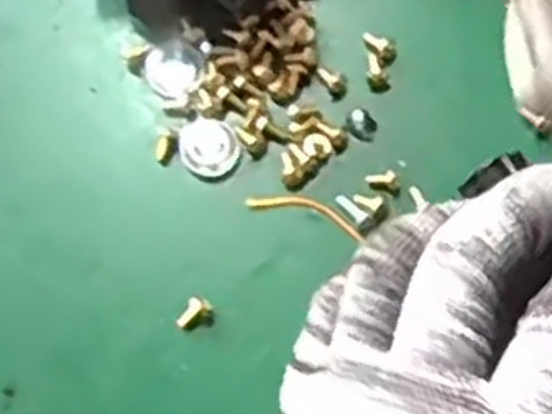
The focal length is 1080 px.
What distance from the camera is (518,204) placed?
246 millimetres

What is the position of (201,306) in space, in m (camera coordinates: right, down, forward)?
(-0.023, 0.030, 0.330)

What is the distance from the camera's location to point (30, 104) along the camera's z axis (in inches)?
13.91

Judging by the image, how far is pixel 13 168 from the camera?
1.143 feet

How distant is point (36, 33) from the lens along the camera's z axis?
35.8 centimetres

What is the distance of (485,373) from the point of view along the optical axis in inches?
8.95

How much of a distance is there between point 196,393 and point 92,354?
0.03 meters

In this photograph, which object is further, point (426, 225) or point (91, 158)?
point (91, 158)

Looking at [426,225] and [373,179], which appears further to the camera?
[373,179]

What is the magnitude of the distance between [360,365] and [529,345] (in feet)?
0.13

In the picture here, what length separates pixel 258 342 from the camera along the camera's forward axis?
1.091 ft

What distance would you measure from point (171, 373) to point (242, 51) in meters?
0.10

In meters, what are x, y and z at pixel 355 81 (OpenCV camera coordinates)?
(0.026, -0.040, 0.346)

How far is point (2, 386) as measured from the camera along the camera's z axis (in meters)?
0.33

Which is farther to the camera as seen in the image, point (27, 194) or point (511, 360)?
point (27, 194)

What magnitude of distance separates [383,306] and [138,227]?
12.1 centimetres

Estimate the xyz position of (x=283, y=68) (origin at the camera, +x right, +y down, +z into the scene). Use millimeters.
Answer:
(3, -44, 346)

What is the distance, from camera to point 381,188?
0.34m

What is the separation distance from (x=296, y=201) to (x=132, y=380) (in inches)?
2.94

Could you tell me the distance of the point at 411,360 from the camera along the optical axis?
230 millimetres

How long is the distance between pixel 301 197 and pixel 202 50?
0.189 ft

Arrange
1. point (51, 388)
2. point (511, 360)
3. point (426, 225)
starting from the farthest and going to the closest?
point (51, 388) > point (426, 225) > point (511, 360)

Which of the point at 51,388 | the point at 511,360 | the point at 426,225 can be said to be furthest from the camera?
the point at 51,388
